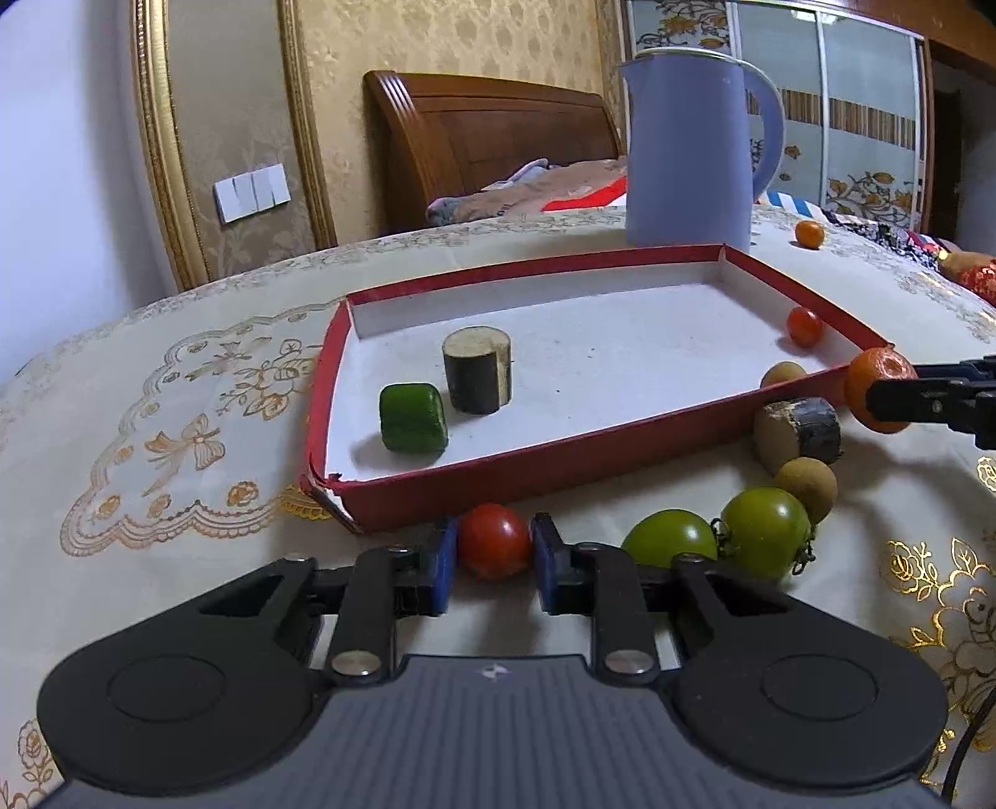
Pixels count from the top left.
If the red cherry tomato at [805, 327] were dragged vertically to the bottom of the photo, would the bottom-left quarter contain it?
no

From the camera's view, the small red tomato at [495, 542] is on which side of the brown round fruit at [807, 489]: left or right?
left

If the image were rotated 180 degrees in its own plane, which side of the dark cylinder at [478, 371] would the red cherry tomato at [805, 327] be on, right or left?
left

If the two objects were slid sideways until they lined up along the camera's line of sight, which would be blocked from view, the brown round fruit at [807, 489] or the dark cylinder at [478, 371]?
the dark cylinder

If a robot wrongly reported which side of the brown round fruit at [807, 489] the small red tomato at [495, 542] is on, what did it report, left or right?
right

